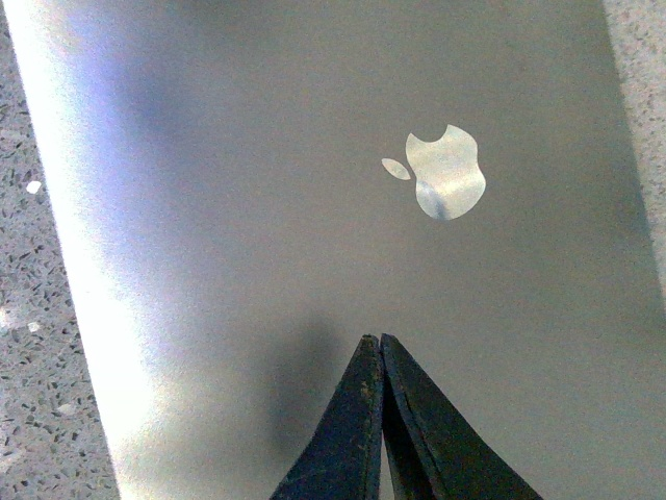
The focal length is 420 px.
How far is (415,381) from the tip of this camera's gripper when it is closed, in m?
0.023

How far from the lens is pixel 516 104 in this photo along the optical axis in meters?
0.162

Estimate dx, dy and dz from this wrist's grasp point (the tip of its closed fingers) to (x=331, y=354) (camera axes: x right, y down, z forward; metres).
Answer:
(-0.008, 0.007, 0.023)

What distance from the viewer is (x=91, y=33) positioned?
4.16 inches

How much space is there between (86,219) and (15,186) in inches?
0.75

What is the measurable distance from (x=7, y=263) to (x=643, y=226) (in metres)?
0.244

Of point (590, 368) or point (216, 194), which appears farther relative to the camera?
point (590, 368)

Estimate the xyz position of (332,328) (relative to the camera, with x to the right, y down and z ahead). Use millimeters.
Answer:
(0, 22, 125)

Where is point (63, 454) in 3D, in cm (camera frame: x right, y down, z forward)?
(-6.9, 5.1, 10.5)

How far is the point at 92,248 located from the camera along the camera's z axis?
0.105 meters

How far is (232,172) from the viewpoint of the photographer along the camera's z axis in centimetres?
11.7

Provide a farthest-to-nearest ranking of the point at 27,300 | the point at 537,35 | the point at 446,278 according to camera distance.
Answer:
the point at 537,35 → the point at 446,278 → the point at 27,300

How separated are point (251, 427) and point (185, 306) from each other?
0.037m

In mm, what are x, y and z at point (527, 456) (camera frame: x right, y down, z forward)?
(73, 76, 156)

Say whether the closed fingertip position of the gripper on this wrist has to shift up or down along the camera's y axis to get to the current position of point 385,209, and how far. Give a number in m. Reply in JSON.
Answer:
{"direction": "up", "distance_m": 0.037}

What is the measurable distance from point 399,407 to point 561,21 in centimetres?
18.3

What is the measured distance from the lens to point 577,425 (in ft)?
0.545

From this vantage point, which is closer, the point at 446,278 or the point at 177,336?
the point at 177,336

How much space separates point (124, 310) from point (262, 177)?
5.2cm

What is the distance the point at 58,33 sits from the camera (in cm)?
10.4

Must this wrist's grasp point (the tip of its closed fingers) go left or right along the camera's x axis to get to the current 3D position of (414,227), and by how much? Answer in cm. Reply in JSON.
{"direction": "right", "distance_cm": 2.0}

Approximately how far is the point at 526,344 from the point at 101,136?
0.514ft

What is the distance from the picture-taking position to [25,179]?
104 millimetres

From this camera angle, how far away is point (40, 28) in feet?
0.336

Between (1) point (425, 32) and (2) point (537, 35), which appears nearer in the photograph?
(1) point (425, 32)

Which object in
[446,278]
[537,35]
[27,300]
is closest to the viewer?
[27,300]

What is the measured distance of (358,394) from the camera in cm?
7.5
